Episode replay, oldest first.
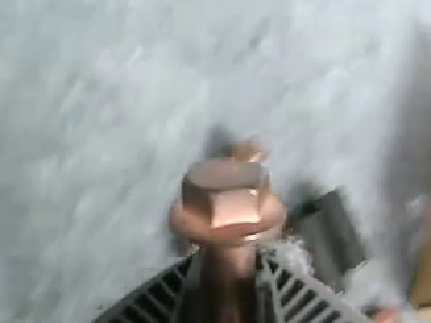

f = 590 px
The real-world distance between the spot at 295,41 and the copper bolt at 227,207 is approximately 19.7 cm.
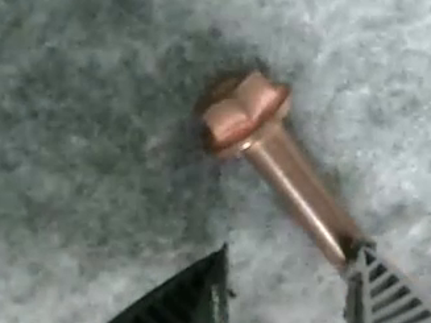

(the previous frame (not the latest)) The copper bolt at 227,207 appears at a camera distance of 9.3 cm.
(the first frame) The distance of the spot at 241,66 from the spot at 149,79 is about 4.5 cm.
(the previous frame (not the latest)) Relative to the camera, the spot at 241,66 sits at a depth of 25.4 cm.
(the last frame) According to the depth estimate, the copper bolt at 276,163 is 11.0 cm from the camera.
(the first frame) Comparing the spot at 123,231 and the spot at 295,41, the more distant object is the spot at 295,41.
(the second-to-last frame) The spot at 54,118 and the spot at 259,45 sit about 10.2 cm from each other.
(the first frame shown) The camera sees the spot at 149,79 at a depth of 22.8 cm.
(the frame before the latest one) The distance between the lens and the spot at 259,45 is 26.4 cm.
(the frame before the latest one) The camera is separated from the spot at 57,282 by 18.4 cm.
